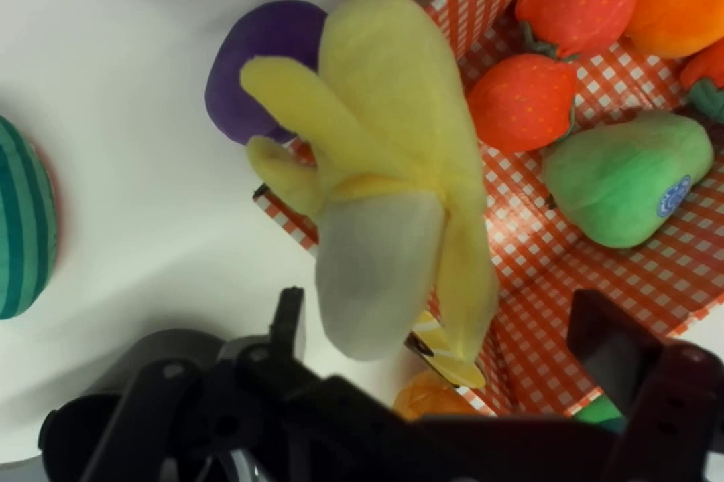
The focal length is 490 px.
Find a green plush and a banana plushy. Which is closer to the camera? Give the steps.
Green plush: pixel (625, 168), depth ≈ 23.6 cm
Banana plushy: pixel (393, 196), depth ≈ 15.7 cm
Compare the depths: 15.7 < 23.6
Closer to the camera: banana plushy
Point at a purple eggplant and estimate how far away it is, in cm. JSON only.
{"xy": [279, 29], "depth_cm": 24.0}
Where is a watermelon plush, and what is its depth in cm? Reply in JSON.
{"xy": [3, 186], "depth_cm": 28.2}
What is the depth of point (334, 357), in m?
0.343
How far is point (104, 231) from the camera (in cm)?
32.9
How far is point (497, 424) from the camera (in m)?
0.095
